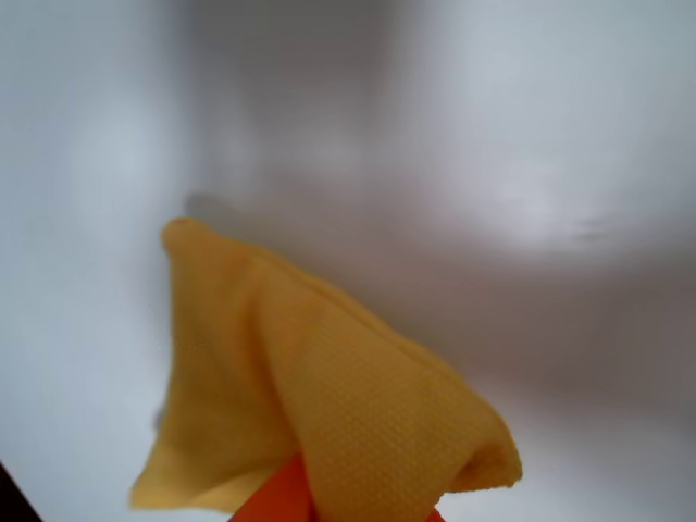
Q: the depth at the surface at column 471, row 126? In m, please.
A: ~0.099 m.
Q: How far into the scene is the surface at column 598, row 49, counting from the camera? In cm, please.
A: ~8.9 cm.
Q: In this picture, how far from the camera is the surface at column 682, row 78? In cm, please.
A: ~8.7 cm.
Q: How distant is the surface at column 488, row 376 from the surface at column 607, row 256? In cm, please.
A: ~5.2 cm.
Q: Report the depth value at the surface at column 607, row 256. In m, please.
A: ~0.107 m.
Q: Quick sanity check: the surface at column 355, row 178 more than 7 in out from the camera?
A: No.
